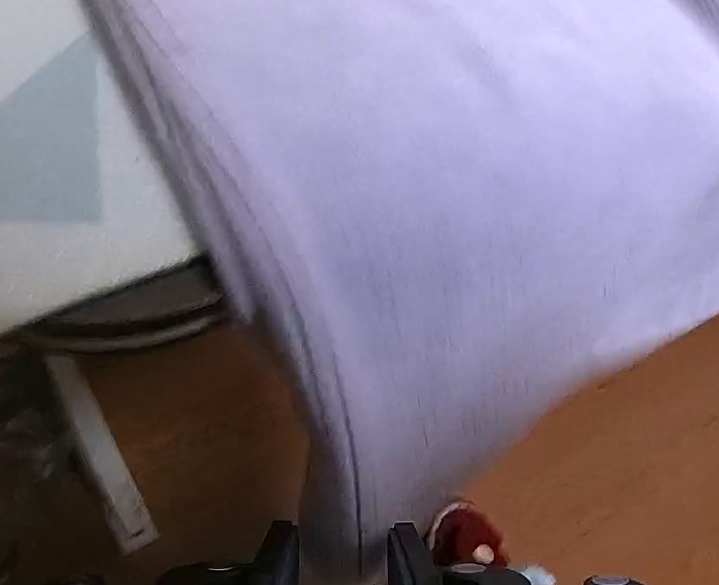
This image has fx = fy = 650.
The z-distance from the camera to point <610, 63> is 16.4 centimetres.
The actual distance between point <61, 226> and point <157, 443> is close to 70.9 centimetres.
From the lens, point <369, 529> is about 11.9 centimetres away.
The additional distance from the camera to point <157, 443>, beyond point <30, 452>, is 20.2 centimetres.
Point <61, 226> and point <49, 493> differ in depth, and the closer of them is point <61, 226>.
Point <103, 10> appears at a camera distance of 11.9 centimetres.
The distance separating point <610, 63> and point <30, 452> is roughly 58.5 centimetres.
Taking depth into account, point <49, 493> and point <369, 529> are 59.3 centimetres apart.
